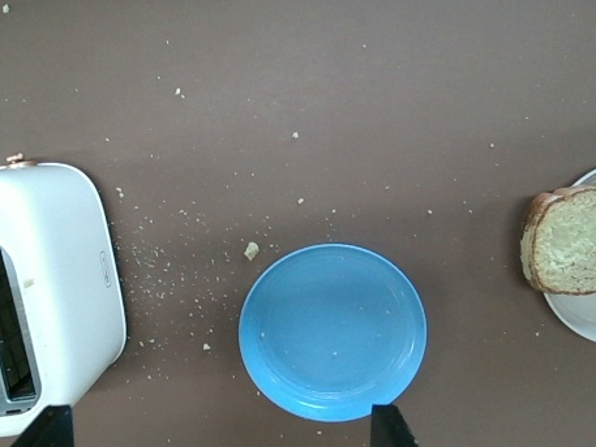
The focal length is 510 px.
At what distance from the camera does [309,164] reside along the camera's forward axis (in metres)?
0.535

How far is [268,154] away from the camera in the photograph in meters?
0.532

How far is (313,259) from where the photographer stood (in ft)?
1.762

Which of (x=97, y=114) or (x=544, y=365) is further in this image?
(x=544, y=365)

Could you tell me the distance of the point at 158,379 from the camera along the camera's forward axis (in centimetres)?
56.6

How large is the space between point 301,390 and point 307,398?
0.010 m

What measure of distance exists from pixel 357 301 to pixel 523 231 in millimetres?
178

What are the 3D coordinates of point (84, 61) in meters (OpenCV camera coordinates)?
(-0.224, -0.170, 0.511)

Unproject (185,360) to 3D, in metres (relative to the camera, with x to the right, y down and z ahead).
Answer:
(-0.127, 0.155, 0.563)

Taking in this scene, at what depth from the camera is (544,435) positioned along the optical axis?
587 millimetres

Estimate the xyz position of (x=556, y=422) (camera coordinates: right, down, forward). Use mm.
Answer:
(288, 223, 585)

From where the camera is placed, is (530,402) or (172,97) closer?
(172,97)

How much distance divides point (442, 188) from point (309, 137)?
0.149m

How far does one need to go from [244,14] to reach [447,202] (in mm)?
287

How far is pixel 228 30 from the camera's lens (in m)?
0.512

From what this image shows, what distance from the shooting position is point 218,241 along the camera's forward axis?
544mm

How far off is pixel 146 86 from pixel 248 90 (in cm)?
10.7

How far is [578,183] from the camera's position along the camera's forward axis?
1.725 feet

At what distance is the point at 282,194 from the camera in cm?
53.9

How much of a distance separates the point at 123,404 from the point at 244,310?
19.2 centimetres
